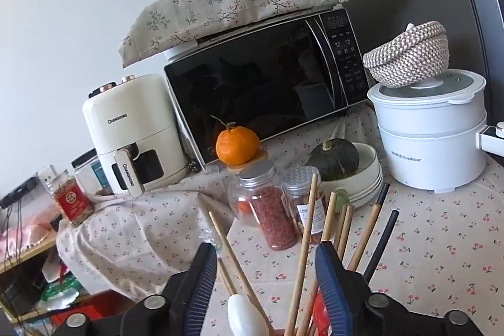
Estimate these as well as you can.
If the image were rotated a full 360 degrees, which side would the white electric pot at pixel (436,133) be on, left or right?
right
If I flick the white electric pot at pixel (436,133) sideways toward whichever left-or-right border of the image is closest, does it go left or right?
right
